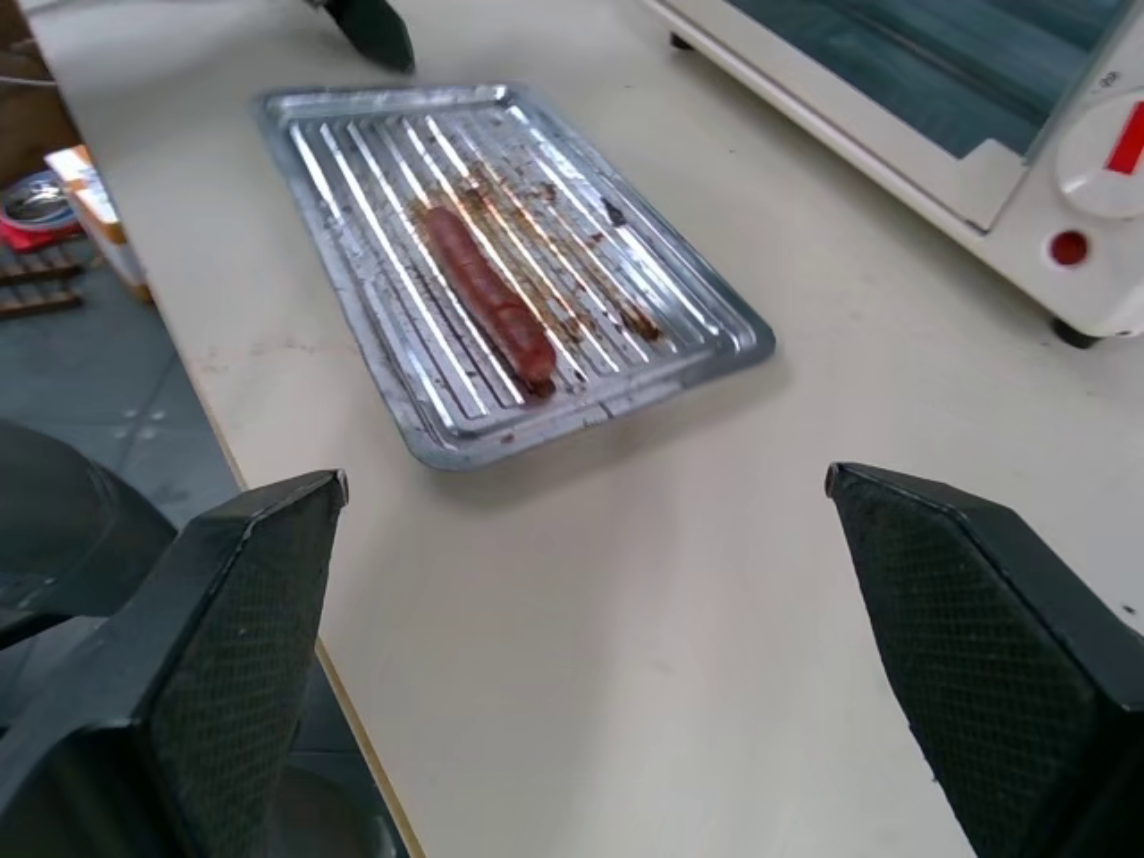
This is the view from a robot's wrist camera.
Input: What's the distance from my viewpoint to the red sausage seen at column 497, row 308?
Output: about 10.3 in
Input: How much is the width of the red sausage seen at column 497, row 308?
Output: about 0.7 in
